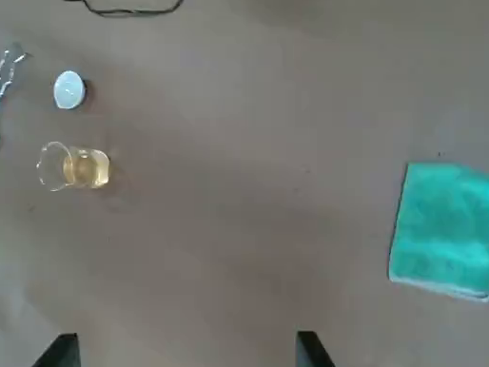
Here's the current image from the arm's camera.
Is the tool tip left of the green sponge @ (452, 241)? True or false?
true
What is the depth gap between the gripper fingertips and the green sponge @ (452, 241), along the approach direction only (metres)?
around 0.269 metres
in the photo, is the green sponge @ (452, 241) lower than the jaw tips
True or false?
false
